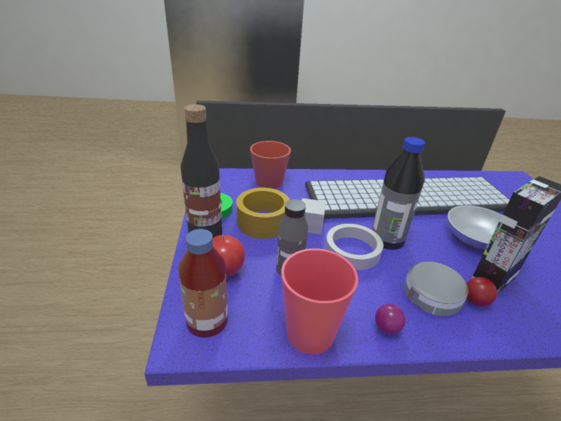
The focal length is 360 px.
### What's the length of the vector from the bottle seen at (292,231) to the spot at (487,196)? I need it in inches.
19.9 inches

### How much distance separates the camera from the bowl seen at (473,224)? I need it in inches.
27.7 inches

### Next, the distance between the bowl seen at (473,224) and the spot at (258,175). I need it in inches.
17.5 inches

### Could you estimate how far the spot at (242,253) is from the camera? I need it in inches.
21.6 inches

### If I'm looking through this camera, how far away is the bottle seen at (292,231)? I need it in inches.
20.3 inches

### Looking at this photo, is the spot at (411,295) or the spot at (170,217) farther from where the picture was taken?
the spot at (170,217)

